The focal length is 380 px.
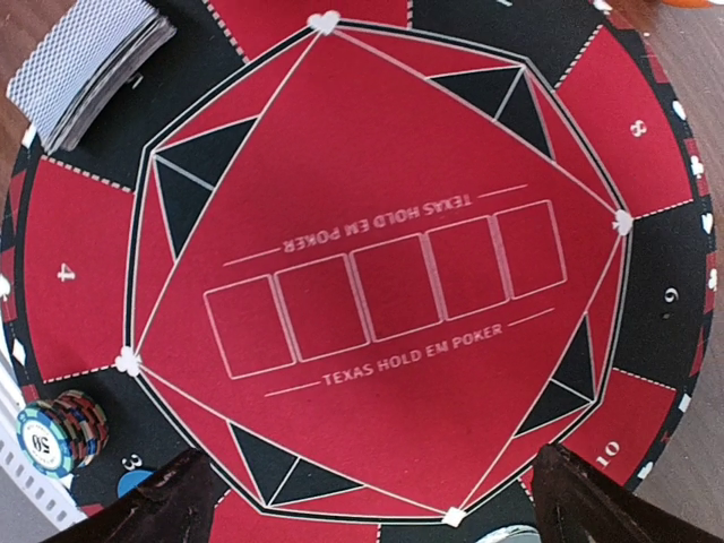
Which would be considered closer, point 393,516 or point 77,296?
point 77,296

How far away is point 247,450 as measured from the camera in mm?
181

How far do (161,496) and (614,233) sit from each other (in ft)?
0.785

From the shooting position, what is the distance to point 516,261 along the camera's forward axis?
0.616 feet

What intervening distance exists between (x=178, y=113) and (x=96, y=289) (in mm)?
102

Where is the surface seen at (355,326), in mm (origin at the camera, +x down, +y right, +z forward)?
(28, -6, 183)

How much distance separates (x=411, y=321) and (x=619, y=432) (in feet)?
0.553

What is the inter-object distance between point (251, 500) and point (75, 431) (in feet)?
0.339

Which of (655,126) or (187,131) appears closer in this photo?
(187,131)

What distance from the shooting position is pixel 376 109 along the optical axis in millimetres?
178

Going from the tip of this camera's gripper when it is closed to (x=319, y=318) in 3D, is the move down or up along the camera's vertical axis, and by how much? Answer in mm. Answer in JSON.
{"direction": "up", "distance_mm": 31}

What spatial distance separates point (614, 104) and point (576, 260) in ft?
0.341

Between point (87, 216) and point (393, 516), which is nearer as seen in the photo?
point (87, 216)

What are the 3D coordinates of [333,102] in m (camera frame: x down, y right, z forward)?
(-0.081, -0.017, 0.176)

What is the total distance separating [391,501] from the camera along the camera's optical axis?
7.46 inches

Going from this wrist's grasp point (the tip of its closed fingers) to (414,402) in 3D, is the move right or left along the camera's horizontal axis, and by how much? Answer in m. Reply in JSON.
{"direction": "right", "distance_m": 0.022}

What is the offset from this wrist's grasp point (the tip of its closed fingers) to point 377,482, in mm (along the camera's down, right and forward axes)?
(63, 4, 96)

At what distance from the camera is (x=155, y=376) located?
17.5 centimetres

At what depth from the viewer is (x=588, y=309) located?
0.193 meters

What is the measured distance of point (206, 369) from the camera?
0.583 ft

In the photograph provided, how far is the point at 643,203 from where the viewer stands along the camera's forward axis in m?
0.194

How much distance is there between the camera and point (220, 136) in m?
0.173

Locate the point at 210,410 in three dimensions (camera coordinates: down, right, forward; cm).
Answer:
(7.4, -8.1, 17.9)

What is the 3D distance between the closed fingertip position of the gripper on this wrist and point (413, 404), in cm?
9.9

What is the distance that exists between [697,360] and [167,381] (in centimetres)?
34.8
